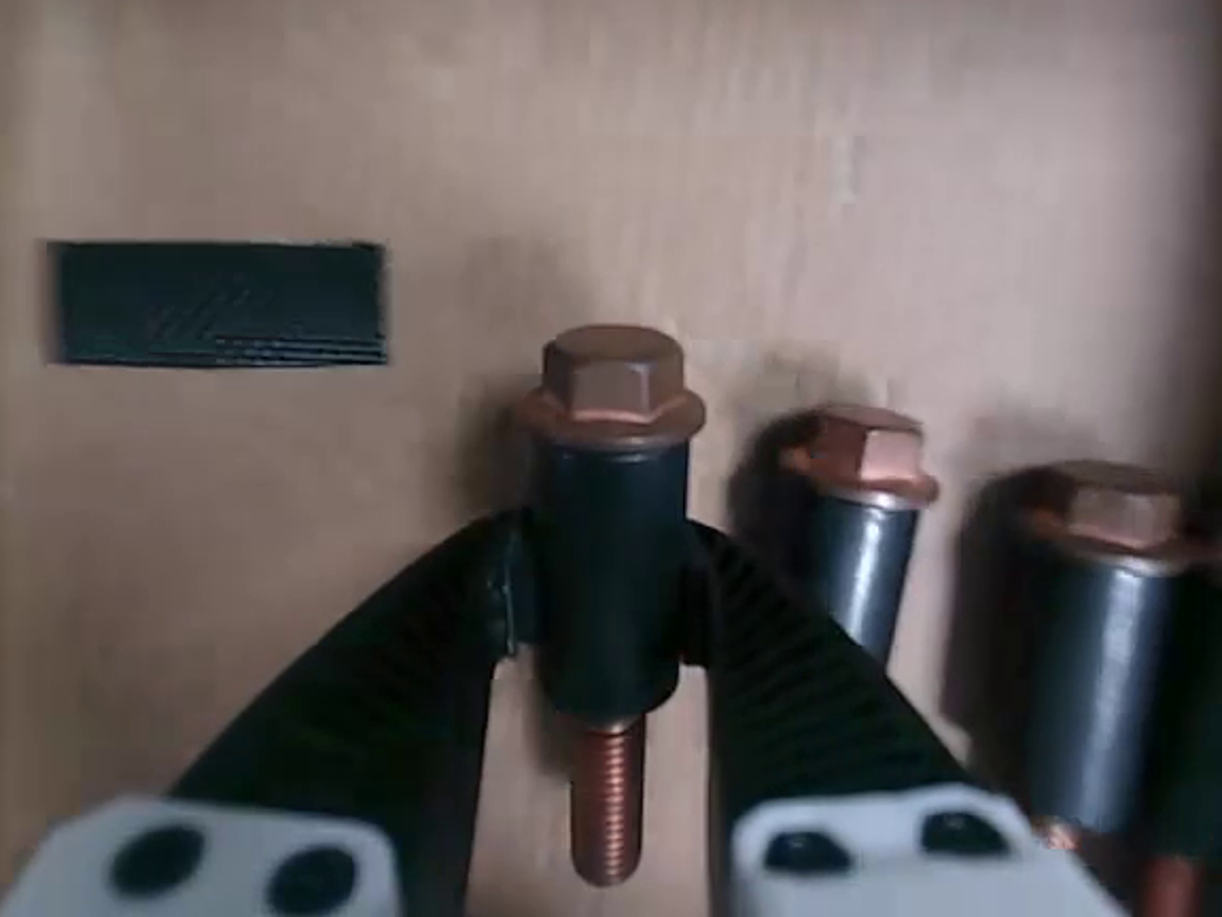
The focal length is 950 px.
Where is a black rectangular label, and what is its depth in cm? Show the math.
Position in the image: (219, 302)
Edge pixels: (49, 305), (387, 305)
Apparent size = 387 - 49 = 338 px
True size ≈ 4.9 cm
Depth = focal length * true size / apparent size = 950 * 4.9 / 338 = 13.8 cm
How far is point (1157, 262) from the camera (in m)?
0.13
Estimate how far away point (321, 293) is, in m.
0.14
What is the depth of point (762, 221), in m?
0.13
